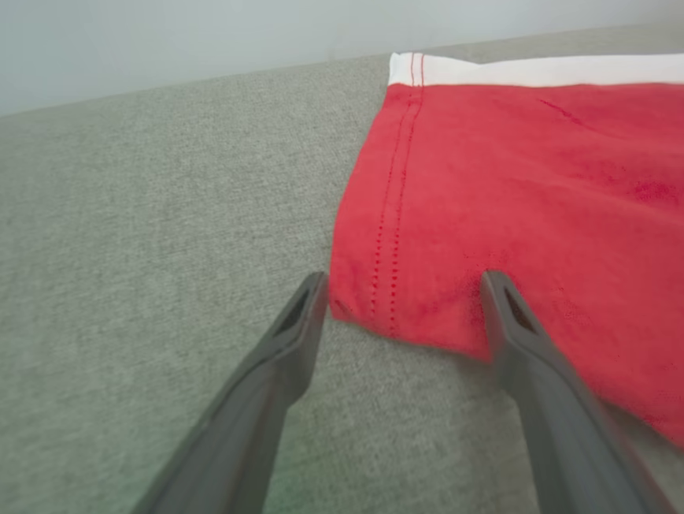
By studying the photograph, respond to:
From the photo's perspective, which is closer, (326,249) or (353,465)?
(353,465)

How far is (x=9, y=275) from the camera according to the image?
13.7 centimetres

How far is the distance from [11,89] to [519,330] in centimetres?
44.5

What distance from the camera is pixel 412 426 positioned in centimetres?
9.6

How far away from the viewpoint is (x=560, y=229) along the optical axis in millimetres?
123

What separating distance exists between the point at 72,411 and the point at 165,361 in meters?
0.02

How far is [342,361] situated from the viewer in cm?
10.8

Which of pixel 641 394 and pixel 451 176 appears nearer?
pixel 641 394

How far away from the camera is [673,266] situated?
0.11 metres

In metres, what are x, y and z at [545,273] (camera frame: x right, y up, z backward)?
(0.064, -0.005, -0.113)

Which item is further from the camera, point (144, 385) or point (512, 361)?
point (144, 385)

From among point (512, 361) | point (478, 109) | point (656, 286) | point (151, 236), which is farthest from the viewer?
point (478, 109)

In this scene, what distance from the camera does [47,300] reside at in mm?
129

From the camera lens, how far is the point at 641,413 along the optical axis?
0.09 metres

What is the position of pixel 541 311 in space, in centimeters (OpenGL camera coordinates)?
(5.9, -1.6, -10.6)

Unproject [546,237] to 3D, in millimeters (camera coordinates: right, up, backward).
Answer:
(69, 7, -121)

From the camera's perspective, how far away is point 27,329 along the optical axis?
0.12 meters

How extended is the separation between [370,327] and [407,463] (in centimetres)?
3.8

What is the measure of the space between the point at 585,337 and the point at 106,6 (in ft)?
1.33

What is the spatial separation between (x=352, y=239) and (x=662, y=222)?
109 millimetres

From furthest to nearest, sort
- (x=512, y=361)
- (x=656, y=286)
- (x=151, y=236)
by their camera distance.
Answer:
(x=151, y=236)
(x=656, y=286)
(x=512, y=361)

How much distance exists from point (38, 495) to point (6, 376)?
3.7cm

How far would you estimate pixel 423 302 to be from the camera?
11.4cm
